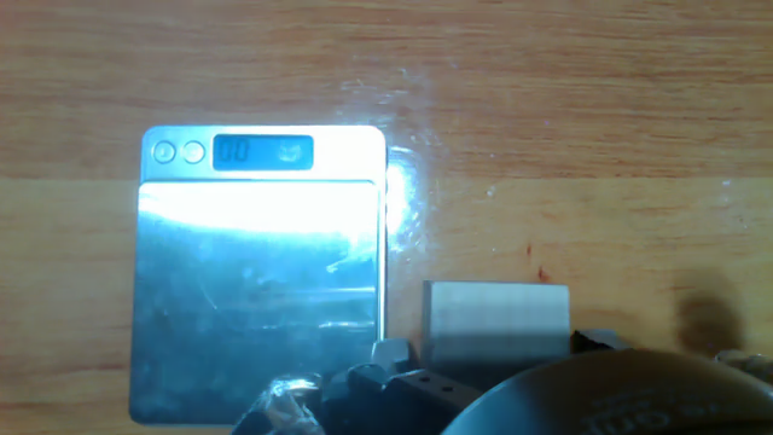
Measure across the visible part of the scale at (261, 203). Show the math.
True span: about 12.1 cm
Edge pixels: (136, 274), (384, 276)
Span in the image = sqrt((384 - 136)^2 + (276 - 274)^2) = 248 px
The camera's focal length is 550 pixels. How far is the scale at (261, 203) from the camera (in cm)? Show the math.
Depth = focal length * true span / span in the image = 550 * 12.1 / 248 = 26.8 cm
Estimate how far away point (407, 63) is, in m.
0.286
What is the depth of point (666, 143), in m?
0.283
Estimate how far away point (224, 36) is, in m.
0.289
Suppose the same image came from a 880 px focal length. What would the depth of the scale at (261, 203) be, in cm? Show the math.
Depth = focal length * true span / span in the image = 880 * 12.1 / 248 = 42.9 cm
